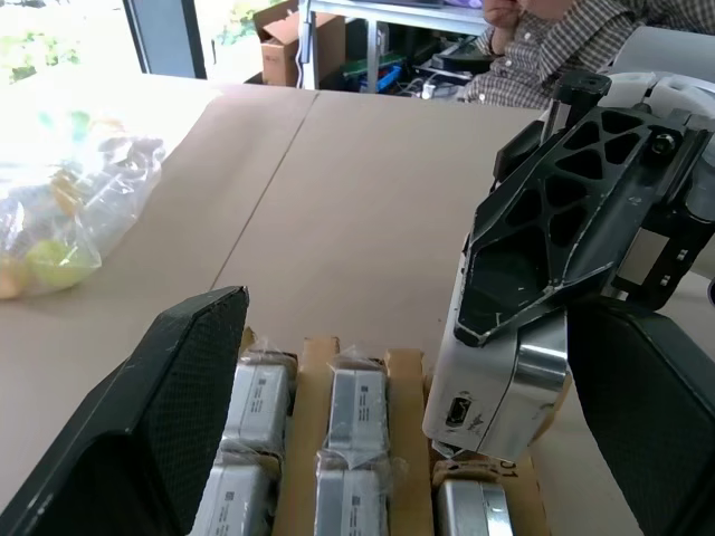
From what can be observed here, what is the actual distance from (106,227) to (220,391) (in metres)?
0.250

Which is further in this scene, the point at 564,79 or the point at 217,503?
the point at 217,503

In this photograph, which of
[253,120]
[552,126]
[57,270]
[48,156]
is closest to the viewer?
[552,126]

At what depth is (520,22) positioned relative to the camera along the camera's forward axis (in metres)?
0.907

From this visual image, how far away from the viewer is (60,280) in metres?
0.280

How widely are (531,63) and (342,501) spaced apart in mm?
903

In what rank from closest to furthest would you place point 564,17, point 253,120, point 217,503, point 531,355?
point 531,355, point 217,503, point 253,120, point 564,17

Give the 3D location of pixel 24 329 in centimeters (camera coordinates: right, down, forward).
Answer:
(-21.1, 3.8, 27.6)

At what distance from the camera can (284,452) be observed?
190mm

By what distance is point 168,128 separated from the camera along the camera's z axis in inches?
17.02

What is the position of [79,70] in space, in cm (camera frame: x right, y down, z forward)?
(-33.4, -24.2, 52.4)

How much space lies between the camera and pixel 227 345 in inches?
3.49

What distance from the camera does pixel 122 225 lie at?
306 mm

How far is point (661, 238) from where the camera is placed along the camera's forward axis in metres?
0.108

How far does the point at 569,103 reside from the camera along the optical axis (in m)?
0.118

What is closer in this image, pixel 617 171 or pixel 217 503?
pixel 617 171

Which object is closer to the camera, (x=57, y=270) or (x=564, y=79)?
(x=564, y=79)

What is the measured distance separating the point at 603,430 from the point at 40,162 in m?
0.374

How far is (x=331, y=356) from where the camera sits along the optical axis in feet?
0.744

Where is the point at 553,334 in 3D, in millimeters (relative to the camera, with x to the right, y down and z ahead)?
(37, 12, 82)

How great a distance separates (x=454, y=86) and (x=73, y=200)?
0.948 meters

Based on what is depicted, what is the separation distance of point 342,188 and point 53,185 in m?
0.226

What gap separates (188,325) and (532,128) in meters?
0.111
